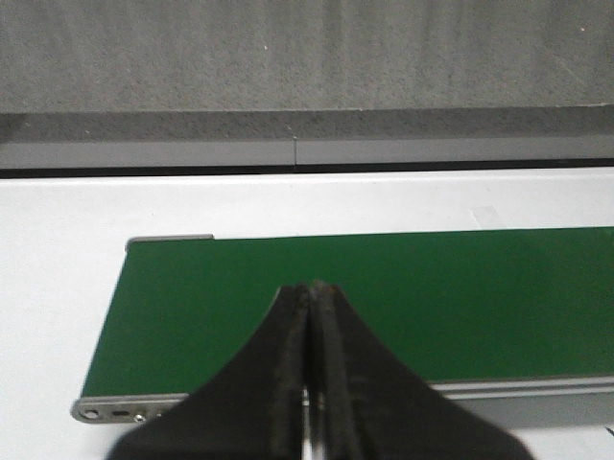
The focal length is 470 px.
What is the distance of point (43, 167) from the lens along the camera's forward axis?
2.014 feet

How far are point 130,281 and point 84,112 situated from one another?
0.863ft

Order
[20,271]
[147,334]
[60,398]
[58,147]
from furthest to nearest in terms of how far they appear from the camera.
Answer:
[58,147] > [20,271] > [60,398] > [147,334]

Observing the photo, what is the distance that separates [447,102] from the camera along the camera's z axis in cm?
57.3

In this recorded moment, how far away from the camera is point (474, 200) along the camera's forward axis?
1.911 feet

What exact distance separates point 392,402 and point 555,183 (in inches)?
24.62

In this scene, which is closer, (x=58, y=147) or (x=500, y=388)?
(x=500, y=388)

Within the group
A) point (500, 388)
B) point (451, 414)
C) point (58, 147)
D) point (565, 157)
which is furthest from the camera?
point (565, 157)

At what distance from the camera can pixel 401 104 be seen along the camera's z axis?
570mm

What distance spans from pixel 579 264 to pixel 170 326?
34.5 centimetres

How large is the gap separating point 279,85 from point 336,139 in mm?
103

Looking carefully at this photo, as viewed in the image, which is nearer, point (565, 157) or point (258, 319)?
point (258, 319)

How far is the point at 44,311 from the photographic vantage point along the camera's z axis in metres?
0.450

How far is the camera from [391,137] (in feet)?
1.951

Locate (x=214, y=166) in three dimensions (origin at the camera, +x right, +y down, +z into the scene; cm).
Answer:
(-12.3, -5.6, 62.0)

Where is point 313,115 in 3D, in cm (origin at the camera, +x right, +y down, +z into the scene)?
(0.7, -11.3, 56.7)

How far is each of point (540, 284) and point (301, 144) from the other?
0.322 m

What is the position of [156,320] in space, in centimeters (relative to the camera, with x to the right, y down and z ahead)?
(-11.7, 8.6, 36.6)

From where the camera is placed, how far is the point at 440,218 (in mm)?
558

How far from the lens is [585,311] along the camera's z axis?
36.9 centimetres

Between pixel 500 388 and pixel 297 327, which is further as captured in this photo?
pixel 500 388

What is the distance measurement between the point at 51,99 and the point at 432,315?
1.663 feet

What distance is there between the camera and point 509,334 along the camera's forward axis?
353 millimetres
